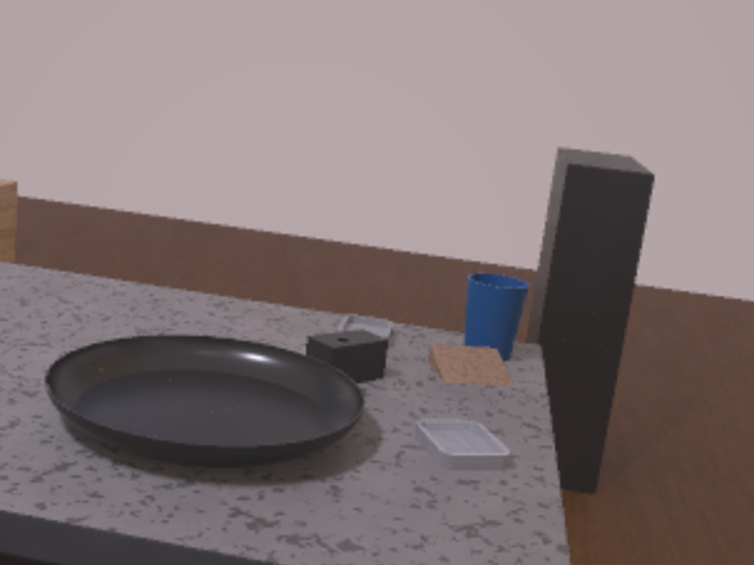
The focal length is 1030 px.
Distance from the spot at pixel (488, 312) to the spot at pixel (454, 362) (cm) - 7.1 centimetres
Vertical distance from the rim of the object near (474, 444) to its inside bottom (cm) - 0.8 centimetres
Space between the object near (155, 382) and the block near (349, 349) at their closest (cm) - 2.2 centimetres
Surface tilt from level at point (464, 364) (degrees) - 16 deg
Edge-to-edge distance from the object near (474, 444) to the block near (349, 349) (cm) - 11.4 centimetres
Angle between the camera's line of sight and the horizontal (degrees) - 13 deg
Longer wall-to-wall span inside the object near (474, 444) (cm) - 6.3 centimetres
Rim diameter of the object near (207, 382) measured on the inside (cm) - 24.7 centimetres
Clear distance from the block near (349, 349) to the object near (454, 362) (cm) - 5.9 centimetres
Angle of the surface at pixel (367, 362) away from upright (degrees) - 0 deg
